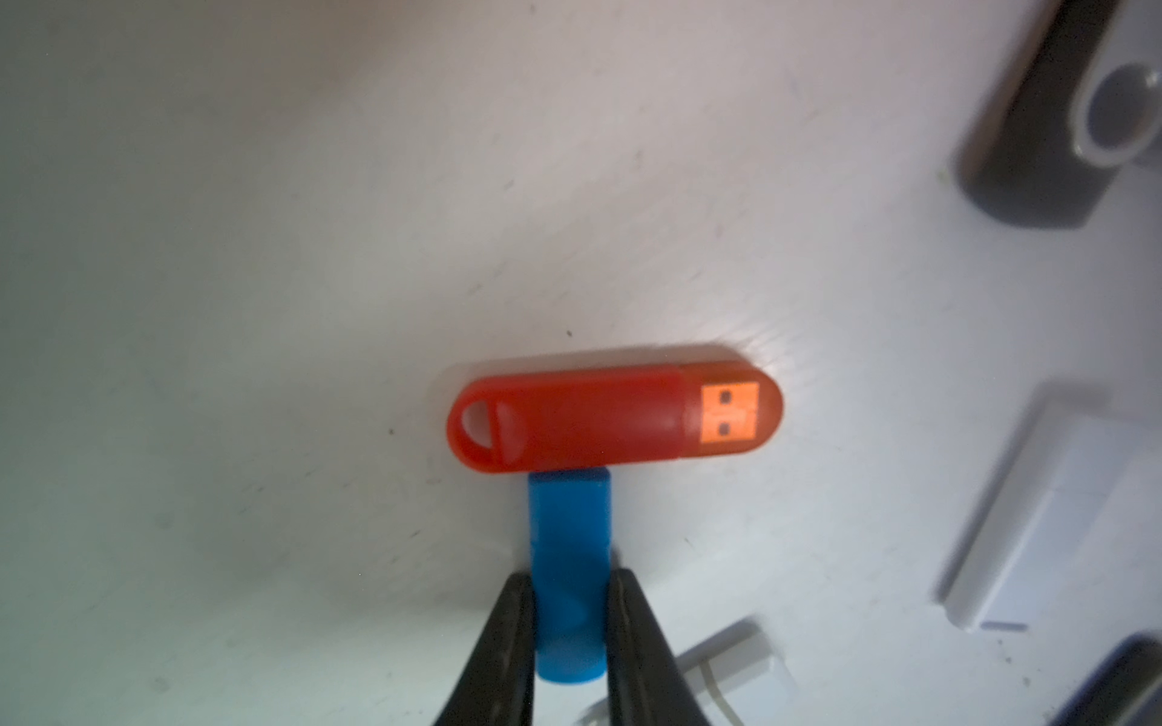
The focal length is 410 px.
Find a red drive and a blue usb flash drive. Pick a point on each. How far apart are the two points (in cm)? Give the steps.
Red drive: at (603, 412), depth ≈ 7.4 cm
Blue usb flash drive: at (570, 533), depth ≈ 8.2 cm
Gap across the image ≈ 2.5 cm
Depth gap = 8.2 − 7.4 = 0.8 cm
Straight-line distance = √(gap across the image² + depth gap²) = √(2.5² + 0.8²) = 2.6 cm
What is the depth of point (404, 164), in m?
0.07
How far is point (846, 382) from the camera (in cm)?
8.0
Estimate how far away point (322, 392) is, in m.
0.08
